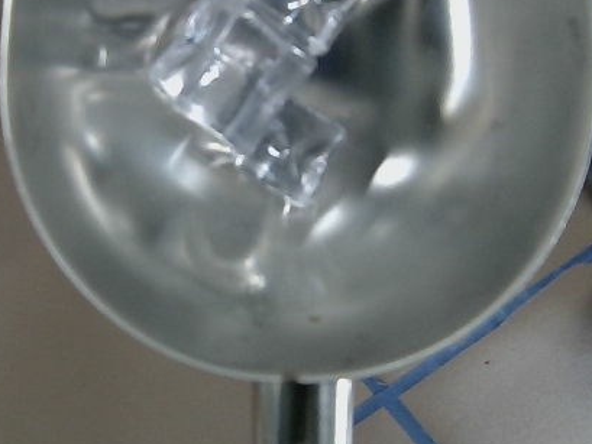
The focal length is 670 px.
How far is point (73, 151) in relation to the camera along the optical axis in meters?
0.127

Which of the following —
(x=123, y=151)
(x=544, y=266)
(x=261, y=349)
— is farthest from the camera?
(x=544, y=266)

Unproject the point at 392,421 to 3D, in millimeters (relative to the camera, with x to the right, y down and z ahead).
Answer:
(55, 115, 402)

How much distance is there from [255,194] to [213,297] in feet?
0.090

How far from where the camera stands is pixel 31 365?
33.8cm

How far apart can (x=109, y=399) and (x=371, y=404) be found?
146 millimetres

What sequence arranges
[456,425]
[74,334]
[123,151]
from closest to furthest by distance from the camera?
1. [123,151]
2. [74,334]
3. [456,425]

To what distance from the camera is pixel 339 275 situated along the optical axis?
0.429 feet

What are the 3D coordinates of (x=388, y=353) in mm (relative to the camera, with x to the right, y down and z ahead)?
(15, 22, 114)

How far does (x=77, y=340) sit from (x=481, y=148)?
259mm

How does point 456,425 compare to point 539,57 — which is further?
point 456,425

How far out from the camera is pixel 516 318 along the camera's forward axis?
0.392m

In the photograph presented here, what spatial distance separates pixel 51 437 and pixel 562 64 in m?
0.318

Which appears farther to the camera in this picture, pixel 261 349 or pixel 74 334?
pixel 74 334

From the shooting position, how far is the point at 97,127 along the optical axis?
5.23 inches

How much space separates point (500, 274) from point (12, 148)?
0.092 meters

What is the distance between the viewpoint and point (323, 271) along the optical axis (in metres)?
0.131

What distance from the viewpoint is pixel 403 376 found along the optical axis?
0.390 meters

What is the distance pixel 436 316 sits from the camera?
12.1 centimetres

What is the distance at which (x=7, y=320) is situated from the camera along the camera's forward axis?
12.82 inches

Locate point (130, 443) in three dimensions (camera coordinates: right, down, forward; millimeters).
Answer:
(-90, 121, 370)

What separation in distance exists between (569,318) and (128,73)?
1.090ft

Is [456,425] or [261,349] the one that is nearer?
[261,349]
